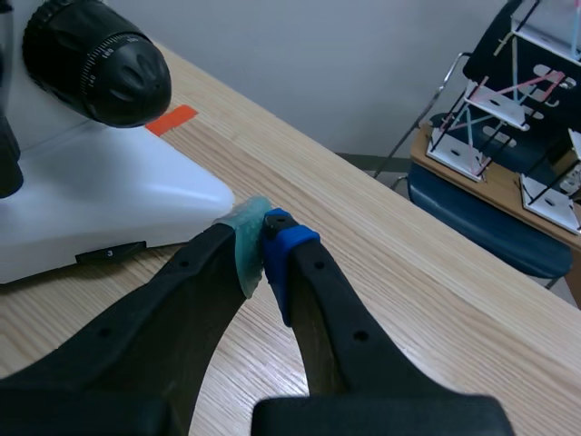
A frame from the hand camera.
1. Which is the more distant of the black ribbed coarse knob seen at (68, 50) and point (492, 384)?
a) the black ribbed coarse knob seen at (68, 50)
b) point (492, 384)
b
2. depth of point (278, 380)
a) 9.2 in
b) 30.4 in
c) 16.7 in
a
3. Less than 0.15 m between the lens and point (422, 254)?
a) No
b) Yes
a
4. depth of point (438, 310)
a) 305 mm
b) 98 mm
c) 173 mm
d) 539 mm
a
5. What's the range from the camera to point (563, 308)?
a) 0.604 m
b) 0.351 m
b
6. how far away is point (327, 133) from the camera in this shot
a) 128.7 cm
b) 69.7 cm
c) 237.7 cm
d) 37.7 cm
a
